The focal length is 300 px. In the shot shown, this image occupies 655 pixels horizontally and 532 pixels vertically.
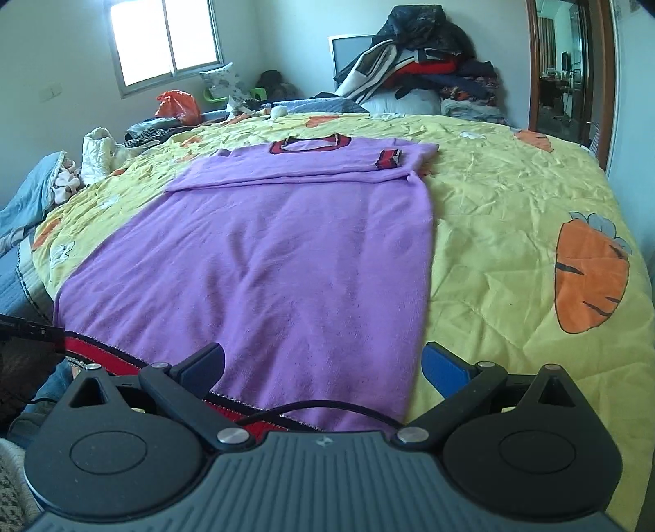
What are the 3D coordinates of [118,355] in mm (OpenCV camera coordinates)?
(-171, 67, 208)

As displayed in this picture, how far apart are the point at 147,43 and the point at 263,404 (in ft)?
9.750

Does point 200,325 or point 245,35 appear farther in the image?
point 245,35

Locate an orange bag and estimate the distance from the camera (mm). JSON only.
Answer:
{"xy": [178, 104], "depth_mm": 1548}

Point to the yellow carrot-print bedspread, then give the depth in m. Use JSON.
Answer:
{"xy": [512, 229], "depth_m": 0.269}

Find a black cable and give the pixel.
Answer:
(319, 404)

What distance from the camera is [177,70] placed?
81.34 inches

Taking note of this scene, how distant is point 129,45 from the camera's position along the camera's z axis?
5.292 feet

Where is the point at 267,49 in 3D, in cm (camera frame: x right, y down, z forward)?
(-61.2, -246.0, 265.0)

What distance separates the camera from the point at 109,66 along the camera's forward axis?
1.559 meters

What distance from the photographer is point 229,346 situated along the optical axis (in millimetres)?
210

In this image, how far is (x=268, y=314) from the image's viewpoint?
23.1cm

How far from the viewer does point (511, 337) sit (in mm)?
176

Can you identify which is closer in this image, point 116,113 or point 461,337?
point 461,337

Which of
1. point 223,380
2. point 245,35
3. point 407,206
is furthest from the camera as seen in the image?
point 245,35

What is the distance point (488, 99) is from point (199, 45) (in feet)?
8.338

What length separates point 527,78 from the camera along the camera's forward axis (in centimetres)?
156.2

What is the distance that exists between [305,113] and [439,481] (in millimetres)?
1088

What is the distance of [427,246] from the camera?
26.6 centimetres

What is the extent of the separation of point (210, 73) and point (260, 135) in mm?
2186
